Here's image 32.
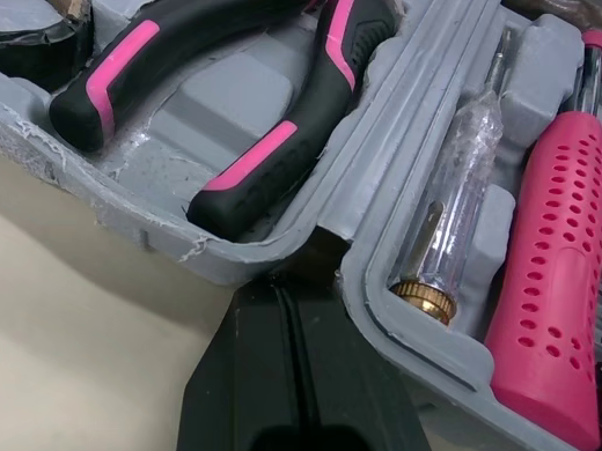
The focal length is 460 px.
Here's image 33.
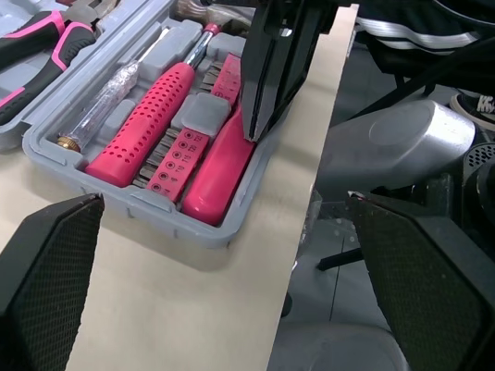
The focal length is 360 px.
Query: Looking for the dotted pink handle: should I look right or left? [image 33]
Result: Left.
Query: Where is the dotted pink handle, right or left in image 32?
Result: Right.
